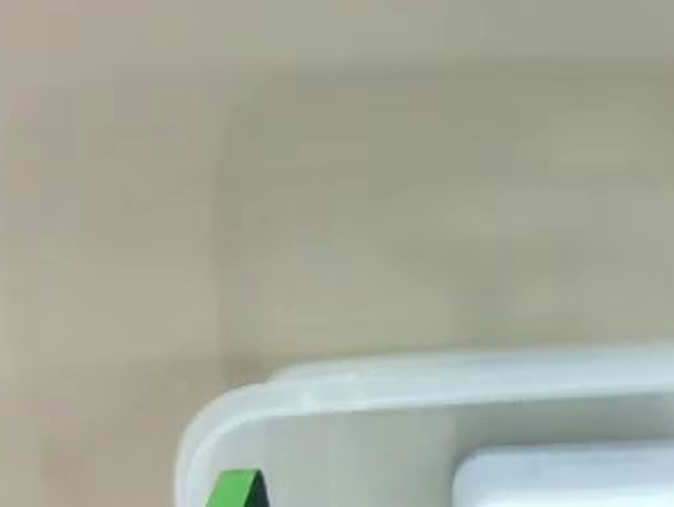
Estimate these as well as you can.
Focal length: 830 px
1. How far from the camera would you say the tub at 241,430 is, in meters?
0.284 m.
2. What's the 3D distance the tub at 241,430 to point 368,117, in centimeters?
Straight line: 15.0 cm.
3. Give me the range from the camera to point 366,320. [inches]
Approximately 14.8 in.
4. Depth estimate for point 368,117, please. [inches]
Depth: 14.1 in.
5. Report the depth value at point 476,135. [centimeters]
Roughly 35.7 cm.
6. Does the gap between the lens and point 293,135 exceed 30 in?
No.
